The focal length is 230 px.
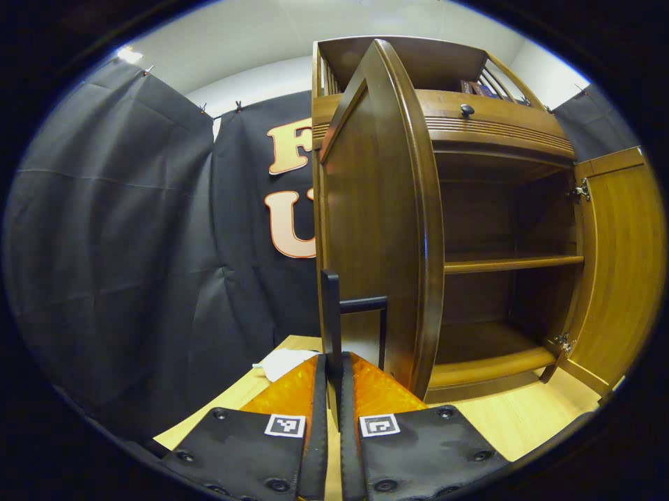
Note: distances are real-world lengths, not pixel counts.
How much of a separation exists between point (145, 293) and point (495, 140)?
1058mm

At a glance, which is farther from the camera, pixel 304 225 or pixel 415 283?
pixel 304 225

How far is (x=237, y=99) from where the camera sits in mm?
996

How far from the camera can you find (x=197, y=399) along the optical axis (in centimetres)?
62.1

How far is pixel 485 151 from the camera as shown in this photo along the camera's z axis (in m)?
0.297

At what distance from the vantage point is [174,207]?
2.293 feet

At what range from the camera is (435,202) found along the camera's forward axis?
104 mm

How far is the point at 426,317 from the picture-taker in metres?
0.105

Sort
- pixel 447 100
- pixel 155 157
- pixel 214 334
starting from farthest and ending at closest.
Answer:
1. pixel 214 334
2. pixel 155 157
3. pixel 447 100

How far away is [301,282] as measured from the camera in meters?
0.898

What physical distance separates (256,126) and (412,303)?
120.8cm

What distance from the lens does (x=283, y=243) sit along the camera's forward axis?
890mm

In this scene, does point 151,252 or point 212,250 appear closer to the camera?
point 151,252

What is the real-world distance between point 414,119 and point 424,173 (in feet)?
0.132

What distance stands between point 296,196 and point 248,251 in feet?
1.199

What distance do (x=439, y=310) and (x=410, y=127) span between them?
0.115 meters

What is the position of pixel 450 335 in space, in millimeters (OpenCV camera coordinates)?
(355, 290, 568)

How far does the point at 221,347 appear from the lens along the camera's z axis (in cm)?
83.8

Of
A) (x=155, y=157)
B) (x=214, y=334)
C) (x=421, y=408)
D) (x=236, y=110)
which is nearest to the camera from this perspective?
(x=421, y=408)

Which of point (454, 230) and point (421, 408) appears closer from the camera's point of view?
point (421, 408)

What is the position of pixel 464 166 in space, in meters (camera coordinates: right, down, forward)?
(0.285, -0.210, 0.397)

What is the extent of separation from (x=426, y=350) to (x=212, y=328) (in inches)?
38.61

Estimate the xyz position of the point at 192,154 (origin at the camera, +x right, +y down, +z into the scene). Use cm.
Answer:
(-65.3, -51.0, 79.1)
